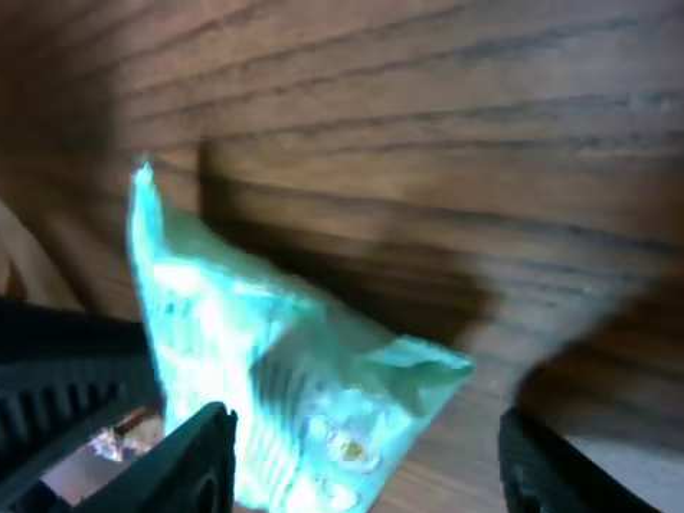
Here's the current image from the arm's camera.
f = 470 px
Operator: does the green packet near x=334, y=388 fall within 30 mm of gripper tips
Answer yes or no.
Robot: Yes
